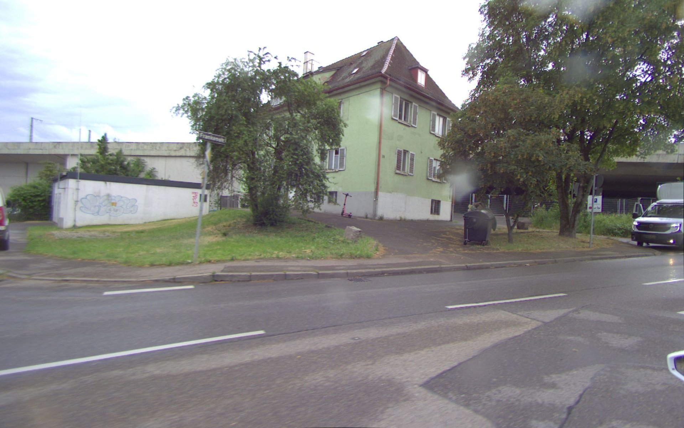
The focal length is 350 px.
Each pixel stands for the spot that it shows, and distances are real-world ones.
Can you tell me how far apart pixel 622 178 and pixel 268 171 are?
153 feet

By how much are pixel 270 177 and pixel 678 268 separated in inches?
522

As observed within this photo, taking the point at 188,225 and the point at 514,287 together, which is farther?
the point at 188,225

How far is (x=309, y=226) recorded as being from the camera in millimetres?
14942

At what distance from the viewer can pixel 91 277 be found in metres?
7.38

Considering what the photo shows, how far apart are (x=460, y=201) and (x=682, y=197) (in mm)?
33700

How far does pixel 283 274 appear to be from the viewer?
808 cm

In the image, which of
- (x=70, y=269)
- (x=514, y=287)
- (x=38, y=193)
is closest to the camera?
(x=514, y=287)

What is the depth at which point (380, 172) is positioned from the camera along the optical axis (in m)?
19.7

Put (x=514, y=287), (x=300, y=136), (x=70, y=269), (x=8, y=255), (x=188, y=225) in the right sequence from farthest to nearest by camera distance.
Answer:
1. (x=188, y=225)
2. (x=300, y=136)
3. (x=8, y=255)
4. (x=70, y=269)
5. (x=514, y=287)

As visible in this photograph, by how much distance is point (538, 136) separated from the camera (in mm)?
11839

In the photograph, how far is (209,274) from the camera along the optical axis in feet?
25.1

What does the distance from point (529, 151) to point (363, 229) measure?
699 cm

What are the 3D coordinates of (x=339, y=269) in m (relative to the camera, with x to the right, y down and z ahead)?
(-0.13, 1.25, 8.63)

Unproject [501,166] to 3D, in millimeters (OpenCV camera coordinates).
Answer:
(5634, -1729, 12562)

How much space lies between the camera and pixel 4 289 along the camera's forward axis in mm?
6367

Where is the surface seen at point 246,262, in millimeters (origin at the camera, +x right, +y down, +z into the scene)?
(-2431, 1103, 8721)

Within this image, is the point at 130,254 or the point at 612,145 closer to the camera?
the point at 130,254

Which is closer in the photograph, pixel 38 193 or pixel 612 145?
pixel 612 145

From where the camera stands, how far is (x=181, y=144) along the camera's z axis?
4649 centimetres

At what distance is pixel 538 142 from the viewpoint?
40.0 ft

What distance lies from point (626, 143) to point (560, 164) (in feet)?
30.9

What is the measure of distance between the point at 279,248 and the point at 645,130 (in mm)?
18452
